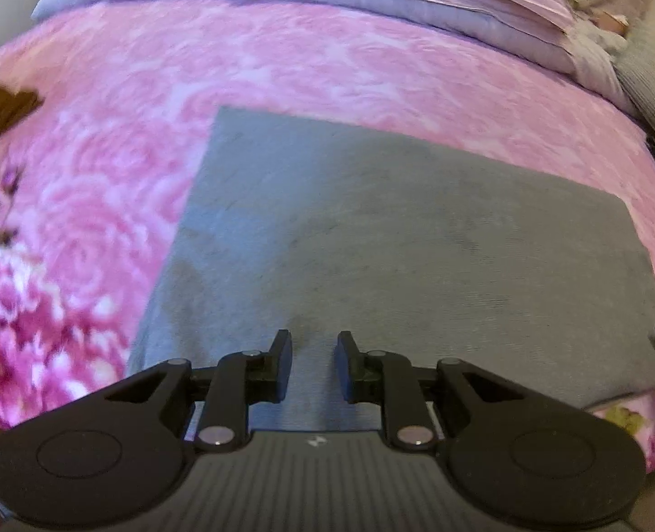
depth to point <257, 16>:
18.5 in
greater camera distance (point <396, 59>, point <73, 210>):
point <396, 59>
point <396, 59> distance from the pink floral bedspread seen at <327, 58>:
4.3 in
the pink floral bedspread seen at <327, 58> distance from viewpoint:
16.0 in
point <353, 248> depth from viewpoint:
7.8 in
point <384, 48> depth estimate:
17.7 in
